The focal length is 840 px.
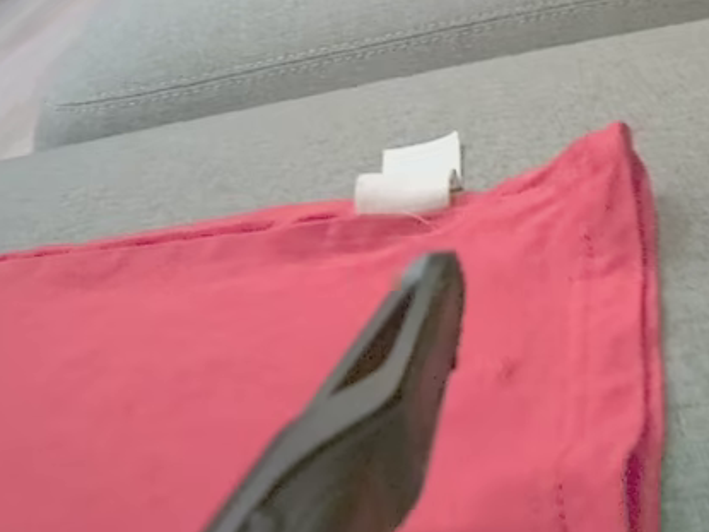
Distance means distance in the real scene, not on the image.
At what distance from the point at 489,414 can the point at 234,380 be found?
0.063 metres

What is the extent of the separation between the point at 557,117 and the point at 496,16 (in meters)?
0.236

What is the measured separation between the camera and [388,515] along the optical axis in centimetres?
8.5

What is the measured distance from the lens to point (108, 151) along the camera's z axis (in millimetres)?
377

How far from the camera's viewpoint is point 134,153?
364 millimetres

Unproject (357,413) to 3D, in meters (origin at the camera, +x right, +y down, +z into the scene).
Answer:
(0.001, 0.014, 0.085)

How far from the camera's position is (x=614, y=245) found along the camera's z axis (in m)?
0.197

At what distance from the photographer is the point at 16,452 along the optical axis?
0.707ft

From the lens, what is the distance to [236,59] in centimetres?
53.8

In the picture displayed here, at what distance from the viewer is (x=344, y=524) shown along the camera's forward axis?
0.251 feet

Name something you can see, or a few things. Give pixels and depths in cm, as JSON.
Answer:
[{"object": "hem", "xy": [621, 449], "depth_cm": 15.3}]

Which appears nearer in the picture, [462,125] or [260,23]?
[462,125]

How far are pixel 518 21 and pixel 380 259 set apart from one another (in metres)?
0.309

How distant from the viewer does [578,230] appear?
206mm

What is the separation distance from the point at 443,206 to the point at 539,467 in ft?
0.312

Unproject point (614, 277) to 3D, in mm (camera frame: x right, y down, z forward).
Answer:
(59, 3, 191)

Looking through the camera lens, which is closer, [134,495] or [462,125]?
[134,495]
